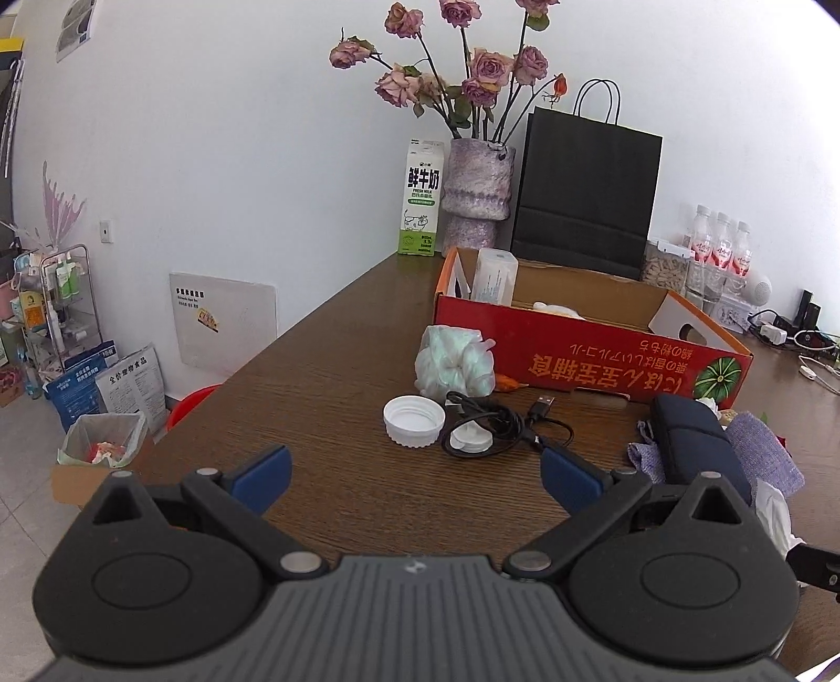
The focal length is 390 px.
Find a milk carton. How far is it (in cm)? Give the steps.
Pixel: (424, 169)
Opposite edges: (403, 195), (439, 199)
Apparent size = sqrt((439 - 403)**2 + (199 - 195)**2) = 36 px
Actual size ~ 6.9 cm
Depth = focal length * actual size / apparent size = 390 * 6.9 / 36 = 74.8 cm
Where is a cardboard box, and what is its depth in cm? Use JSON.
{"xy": [643, 342], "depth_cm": 30.1}
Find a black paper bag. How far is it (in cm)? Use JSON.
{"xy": [587, 188], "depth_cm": 63.2}
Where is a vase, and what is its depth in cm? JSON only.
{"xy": [479, 169], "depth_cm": 65.2}
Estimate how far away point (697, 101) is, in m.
0.560
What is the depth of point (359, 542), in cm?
18.5
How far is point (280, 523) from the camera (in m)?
0.189
